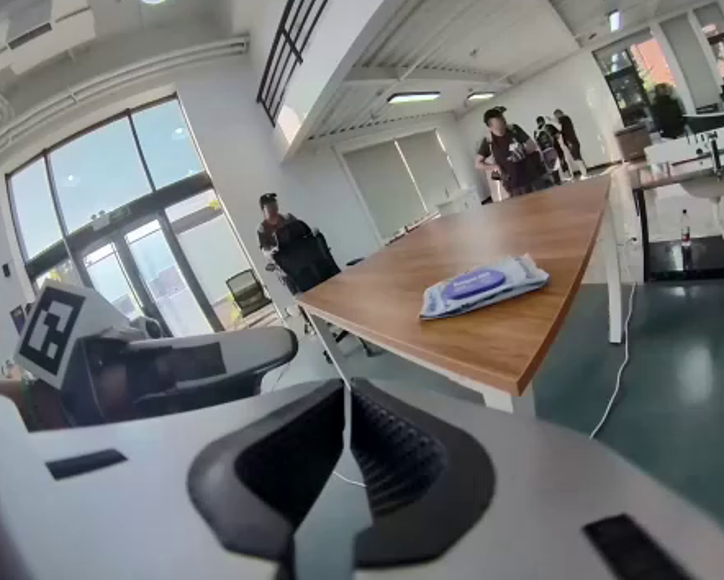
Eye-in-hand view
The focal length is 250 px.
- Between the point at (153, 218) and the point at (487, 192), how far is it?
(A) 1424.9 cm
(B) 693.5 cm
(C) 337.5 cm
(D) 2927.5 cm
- B
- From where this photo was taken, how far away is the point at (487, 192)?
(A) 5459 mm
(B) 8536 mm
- A
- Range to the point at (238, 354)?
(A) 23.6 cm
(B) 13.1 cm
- B
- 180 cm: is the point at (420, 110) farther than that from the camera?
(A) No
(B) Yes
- B
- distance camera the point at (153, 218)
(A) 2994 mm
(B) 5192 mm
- A
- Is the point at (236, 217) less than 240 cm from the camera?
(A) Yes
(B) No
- B
